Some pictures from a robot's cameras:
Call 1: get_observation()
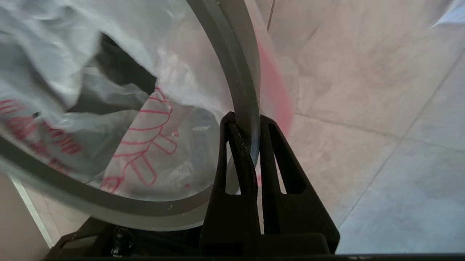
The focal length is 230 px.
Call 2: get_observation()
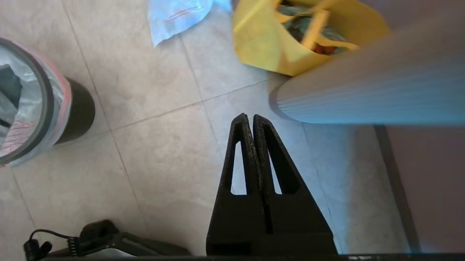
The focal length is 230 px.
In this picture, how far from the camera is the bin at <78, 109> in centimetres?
59.7 cm
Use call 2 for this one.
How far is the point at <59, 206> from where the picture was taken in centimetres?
71.0 cm
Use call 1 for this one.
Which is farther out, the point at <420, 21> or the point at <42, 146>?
the point at <420, 21>
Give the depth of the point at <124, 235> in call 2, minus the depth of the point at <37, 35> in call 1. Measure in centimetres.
38.0 cm
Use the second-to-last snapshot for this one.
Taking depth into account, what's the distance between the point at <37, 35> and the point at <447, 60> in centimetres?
51.1 cm
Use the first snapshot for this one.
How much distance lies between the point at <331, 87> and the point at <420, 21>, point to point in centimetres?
15.0 cm
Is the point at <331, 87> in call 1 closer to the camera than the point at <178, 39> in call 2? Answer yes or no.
yes
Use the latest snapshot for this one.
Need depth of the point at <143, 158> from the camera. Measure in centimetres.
74.3 cm
